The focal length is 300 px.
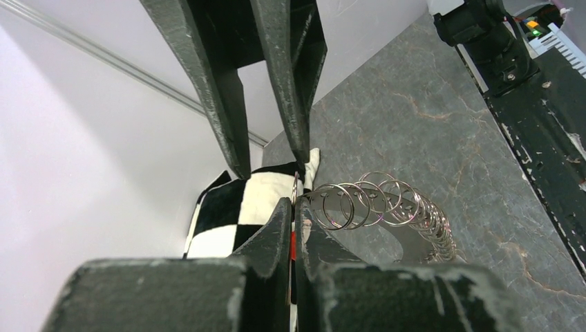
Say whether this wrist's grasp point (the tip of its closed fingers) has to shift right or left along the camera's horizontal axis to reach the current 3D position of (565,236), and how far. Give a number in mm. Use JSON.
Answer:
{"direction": "right", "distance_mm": 327}

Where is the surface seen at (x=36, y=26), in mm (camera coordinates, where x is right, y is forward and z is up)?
(-702, 798, 377)

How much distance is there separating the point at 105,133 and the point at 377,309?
94.3cm

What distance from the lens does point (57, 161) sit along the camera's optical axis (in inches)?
27.59

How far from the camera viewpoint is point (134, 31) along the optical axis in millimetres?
847

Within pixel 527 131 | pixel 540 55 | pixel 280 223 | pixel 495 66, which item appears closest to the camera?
pixel 280 223

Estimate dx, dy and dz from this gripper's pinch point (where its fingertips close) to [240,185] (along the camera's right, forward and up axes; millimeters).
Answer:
(-141, 596, -28)

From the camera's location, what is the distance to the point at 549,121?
423mm

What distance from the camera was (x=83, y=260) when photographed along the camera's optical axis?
64.7cm

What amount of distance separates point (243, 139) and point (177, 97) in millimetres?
973

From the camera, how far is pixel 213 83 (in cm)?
11.8

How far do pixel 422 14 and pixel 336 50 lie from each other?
0.241 m

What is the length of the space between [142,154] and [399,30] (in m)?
0.800

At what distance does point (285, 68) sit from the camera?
0.113 m

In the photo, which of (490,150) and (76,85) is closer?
(490,150)

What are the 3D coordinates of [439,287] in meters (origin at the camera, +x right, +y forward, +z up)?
(0.015, 0.032, -0.013)

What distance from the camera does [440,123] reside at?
569mm

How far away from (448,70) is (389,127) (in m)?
0.162

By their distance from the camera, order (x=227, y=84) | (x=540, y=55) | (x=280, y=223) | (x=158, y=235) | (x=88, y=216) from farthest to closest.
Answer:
(x=158, y=235)
(x=88, y=216)
(x=540, y=55)
(x=227, y=84)
(x=280, y=223)

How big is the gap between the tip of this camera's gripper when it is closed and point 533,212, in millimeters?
401

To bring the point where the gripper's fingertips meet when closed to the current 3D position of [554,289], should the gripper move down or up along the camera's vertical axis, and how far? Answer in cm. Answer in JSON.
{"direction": "down", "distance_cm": 12.5}

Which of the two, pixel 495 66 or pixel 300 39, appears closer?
pixel 300 39

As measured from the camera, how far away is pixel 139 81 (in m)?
0.940

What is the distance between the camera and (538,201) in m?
0.395

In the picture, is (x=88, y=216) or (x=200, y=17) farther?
(x=88, y=216)

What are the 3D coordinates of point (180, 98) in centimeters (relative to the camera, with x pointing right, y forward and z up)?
(-39.8, 100.6, 23.1)

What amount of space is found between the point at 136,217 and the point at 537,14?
94.7 cm
